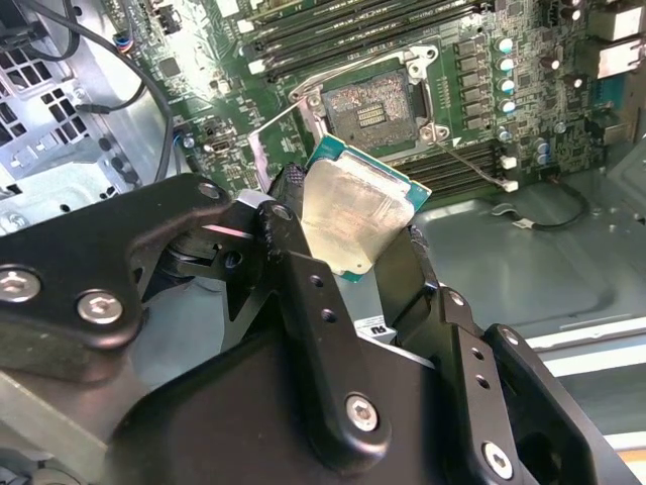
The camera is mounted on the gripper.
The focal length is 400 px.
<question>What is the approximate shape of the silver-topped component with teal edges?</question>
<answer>Roughly square</answer>
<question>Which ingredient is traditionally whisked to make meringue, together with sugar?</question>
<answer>Egg whites</answer>
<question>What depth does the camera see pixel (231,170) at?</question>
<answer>31.1 cm</answer>
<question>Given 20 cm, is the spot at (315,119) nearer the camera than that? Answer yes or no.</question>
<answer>No</answer>
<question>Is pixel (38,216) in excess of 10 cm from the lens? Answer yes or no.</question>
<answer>Yes</answer>
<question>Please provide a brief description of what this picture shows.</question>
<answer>A black robotic gripper holds a processor chip above a green computer motherboard with an exposed socket inside a metal case.</answer>
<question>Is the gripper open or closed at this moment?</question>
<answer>It is partly closed, with its fingers gripping an object.</answer>
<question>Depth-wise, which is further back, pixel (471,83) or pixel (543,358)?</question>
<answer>Pixel (471,83)</answer>
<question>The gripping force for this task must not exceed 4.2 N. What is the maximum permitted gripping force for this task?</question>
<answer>4.2 N</answer>
